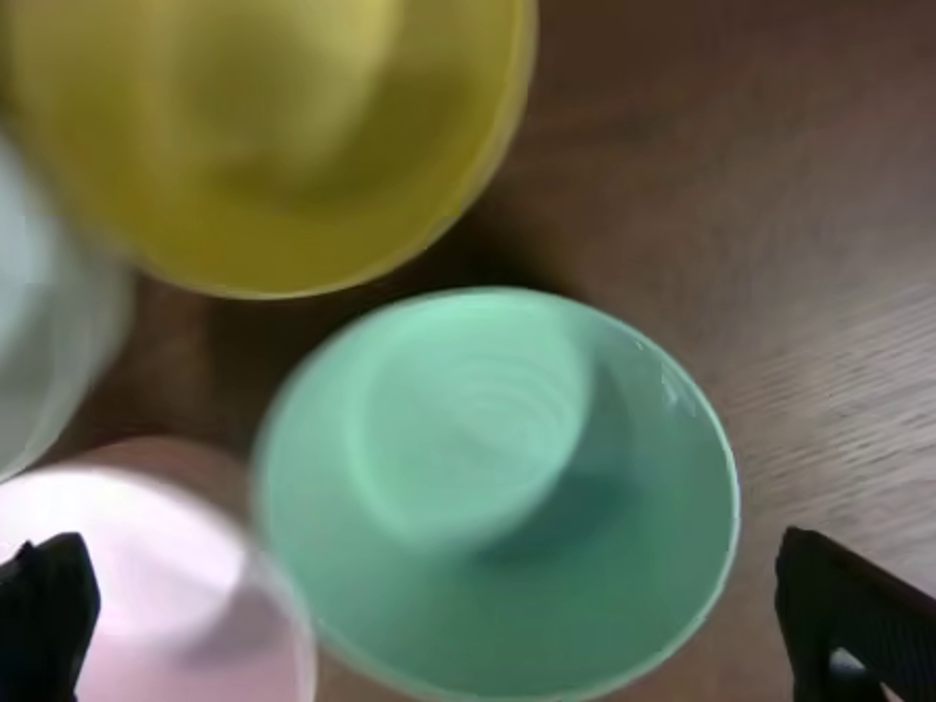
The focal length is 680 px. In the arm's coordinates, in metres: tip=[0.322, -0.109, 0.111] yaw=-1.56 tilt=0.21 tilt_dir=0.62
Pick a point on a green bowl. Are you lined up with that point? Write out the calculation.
Green bowl: at (499, 485)
Spot straight below the gripper: (469, 343)
Offset right in the image: about 0.010 m
Offset up in the image: about -0.048 m
Image right, in the arm's axes = (cos(yaw), sin(yaw)) = (cos(-1.56), sin(-1.56)) = (0.011, -1.000)
Image up, in the arm's axes = (-sin(yaw), cos(yaw)) = (1.000, 0.011)
Move = offset right * image right + offset up * image up = 0.010 * (0.011, -1.000) + (-0.048) * (1.000, 0.011) = (-0.048, -0.011) m
Target = tip + move = (0.322, -0.109) + (-0.048, -0.011) = (0.274, -0.120) m
Length of the move = sqrt((-0.048)^2 + (-0.011)^2) = 0.049 m
Lined up (within 0.02 m)? 0.049 >= 0.02, so no
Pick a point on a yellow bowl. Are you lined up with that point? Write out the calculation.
Yellow bowl: at (262, 95)
Spot straight below the gripper: (469, 343)
Offset right in the image: about -0.060 m
Offset up in the image: about 0.072 m
Image right, in the arm's axes = (cos(yaw), sin(yaw)) = (cos(-1.56), sin(-1.56)) = (0.011, -1.000)
Image up, in the arm's axes = (-sin(yaw), cos(yaw)) = (1.000, 0.011)
Move = offset right * image right + offset up * image up = -0.060 * (0.011, -1.000) + 0.072 * (1.000, 0.011) = (0.071, 0.061) m
Target = tip + move = (0.322, -0.109) + (0.071, 0.061) = (0.393, -0.048) m
Length of the move = sqrt(0.071^2 + 0.061^2) = 0.094 m
Lined up (within 0.02 m)? 0.094 >= 0.02, so no
